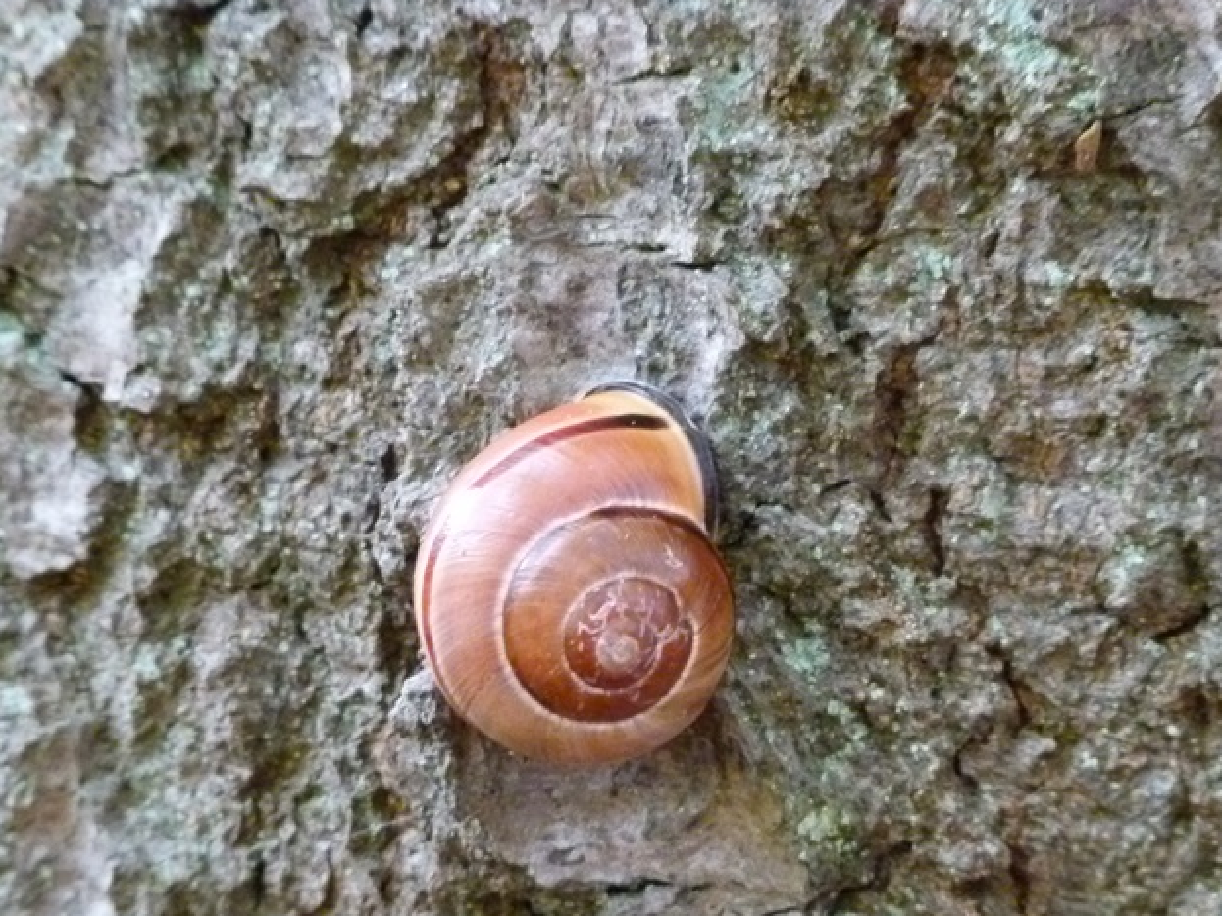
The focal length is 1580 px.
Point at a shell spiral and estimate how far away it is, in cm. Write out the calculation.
Location: (579, 581)
Edge pixels: (544, 758), (618, 385)
Apparent size = √((618 - 544)² + (758 - 385)²) = 380 px
Physical size ≈ 2.2 cm
Distance from the camera = focal length · physical size / apparent size = 1580 · 2.2 / 380 = 9.1 cm
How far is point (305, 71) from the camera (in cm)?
9.8
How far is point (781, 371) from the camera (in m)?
0.10
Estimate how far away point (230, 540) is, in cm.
10.1
